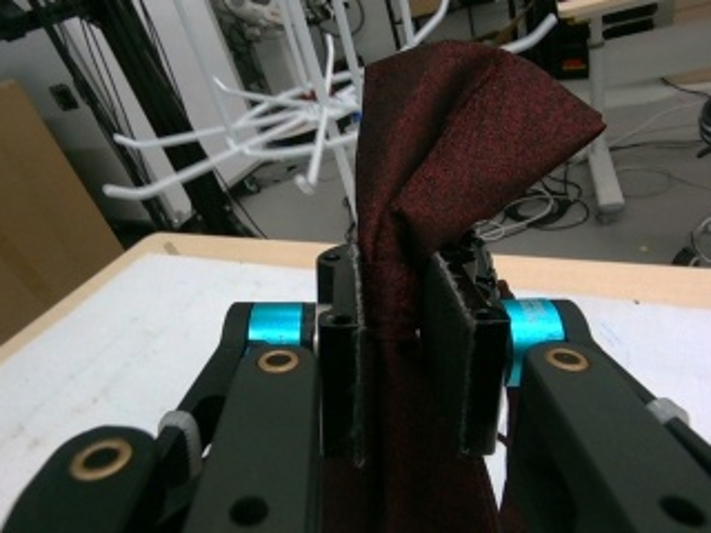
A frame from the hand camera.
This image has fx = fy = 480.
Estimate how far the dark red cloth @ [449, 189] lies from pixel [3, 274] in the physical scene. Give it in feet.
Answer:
6.4 ft
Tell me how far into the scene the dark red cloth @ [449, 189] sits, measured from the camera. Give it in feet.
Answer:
0.3 ft
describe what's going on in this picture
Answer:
a black gripper with bright blue parts is holding a dark red piece of fabric above a table with a white top and light wood edge. behind it there's a white rack with several prongs. further back, there are cables on a grey floor and a brown panel off to the left.
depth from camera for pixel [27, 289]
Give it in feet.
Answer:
5.5 ft
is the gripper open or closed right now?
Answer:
it's mostly closed, with its jaws pinched around some fabric.
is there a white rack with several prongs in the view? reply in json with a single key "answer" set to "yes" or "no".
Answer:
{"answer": "yes"}
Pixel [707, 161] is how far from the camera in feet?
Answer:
5.1 ft
